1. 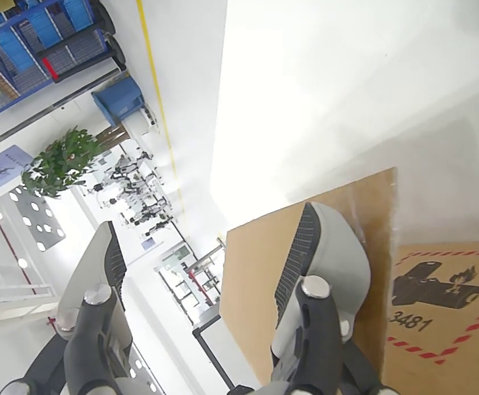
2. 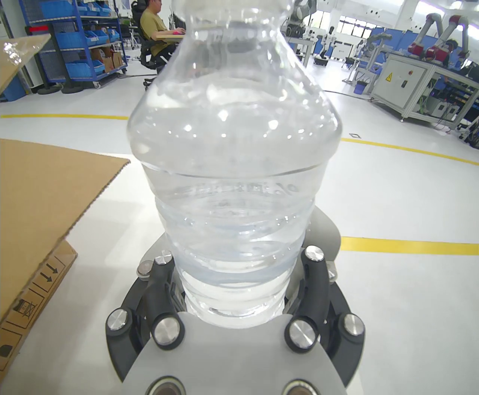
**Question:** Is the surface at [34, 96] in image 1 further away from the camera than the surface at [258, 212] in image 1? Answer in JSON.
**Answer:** {"answer": true}

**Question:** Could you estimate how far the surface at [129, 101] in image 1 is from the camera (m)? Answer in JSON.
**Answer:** {"answer_m": 3.46}

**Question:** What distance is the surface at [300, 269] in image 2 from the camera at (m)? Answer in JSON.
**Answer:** {"answer_m": 0.09}

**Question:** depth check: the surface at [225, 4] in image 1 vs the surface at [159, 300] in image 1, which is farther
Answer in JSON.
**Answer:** {"answer": "surface at [159, 300] in image 1"}

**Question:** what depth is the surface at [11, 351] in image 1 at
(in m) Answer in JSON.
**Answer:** {"answer_m": 3.88}

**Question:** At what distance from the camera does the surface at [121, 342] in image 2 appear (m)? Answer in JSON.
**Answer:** {"answer_m": 0.06}

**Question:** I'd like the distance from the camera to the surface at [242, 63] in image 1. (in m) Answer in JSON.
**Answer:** {"answer_m": 0.28}

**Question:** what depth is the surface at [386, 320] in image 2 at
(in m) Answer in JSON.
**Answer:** {"answer_m": 0.72}

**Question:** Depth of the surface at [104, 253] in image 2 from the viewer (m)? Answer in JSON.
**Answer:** {"answer_m": 0.22}

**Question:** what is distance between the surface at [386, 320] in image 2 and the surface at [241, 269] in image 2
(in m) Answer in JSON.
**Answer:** {"answer_m": 1.02}

